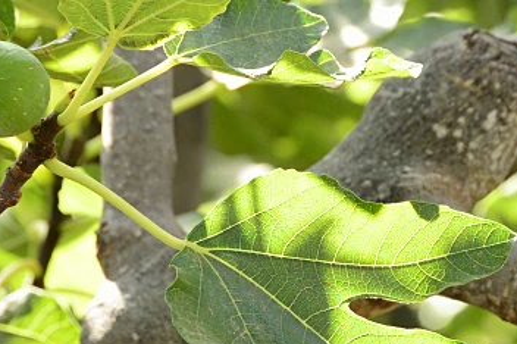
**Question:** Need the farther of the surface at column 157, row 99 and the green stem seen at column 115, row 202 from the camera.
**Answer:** It's the surface at column 157, row 99.

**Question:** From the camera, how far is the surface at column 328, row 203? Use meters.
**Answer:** I'd say 0.708 m.

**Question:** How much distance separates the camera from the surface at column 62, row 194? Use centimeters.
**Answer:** The surface at column 62, row 194 sits about 103.5 cm away.

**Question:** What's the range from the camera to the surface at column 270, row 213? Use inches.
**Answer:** Approximately 28.1 in.

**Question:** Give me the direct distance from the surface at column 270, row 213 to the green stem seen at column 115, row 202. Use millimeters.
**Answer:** About 61 mm, straight-line.

